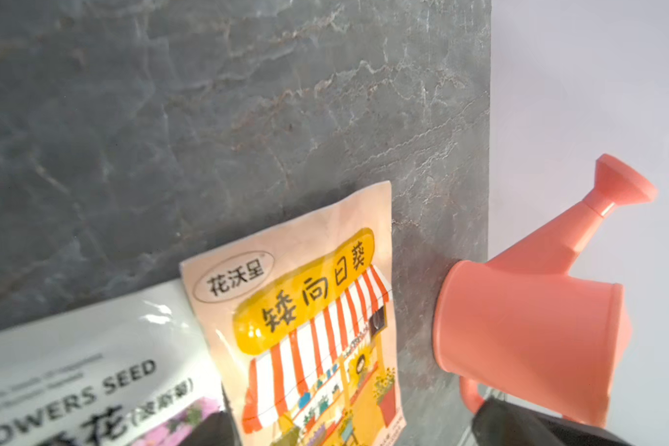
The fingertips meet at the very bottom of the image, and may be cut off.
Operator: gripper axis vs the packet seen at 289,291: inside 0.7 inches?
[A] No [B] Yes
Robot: [A] No
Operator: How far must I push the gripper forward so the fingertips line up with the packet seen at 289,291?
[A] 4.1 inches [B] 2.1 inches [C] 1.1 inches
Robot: [B] 2.1 inches
